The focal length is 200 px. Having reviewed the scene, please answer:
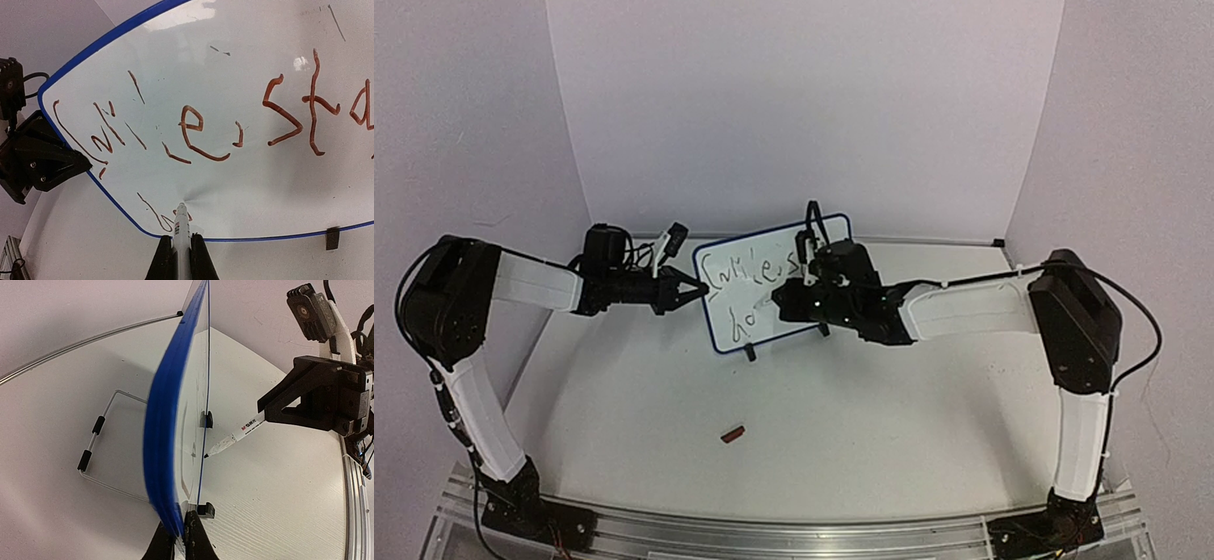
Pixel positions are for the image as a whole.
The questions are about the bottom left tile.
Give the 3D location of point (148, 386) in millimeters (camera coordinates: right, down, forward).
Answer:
(-64, -57, 373)

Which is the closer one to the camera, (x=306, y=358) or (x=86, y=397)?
(x=306, y=358)

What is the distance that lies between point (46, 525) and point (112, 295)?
1.662 ft

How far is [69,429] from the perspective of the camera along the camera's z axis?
0.848ft

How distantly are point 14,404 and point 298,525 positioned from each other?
51.5 centimetres

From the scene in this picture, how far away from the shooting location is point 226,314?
0.701 meters

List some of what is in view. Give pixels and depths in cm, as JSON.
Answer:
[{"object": "marker", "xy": [237, 436], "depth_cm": 17.6}]

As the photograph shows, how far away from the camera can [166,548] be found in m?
0.062

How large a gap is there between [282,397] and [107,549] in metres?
0.239

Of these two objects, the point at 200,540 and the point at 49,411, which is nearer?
the point at 200,540

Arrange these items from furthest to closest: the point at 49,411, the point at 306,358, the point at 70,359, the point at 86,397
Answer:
the point at 70,359 > the point at 86,397 > the point at 49,411 > the point at 306,358

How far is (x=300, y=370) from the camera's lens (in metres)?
0.176

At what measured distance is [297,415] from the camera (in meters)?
0.168

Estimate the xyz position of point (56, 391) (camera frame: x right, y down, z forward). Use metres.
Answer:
(-0.215, -0.042, 0.293)

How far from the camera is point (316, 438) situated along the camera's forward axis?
0.448m

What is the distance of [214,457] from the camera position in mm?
306

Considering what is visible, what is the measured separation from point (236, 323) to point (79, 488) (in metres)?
0.748

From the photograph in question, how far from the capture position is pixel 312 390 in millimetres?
165
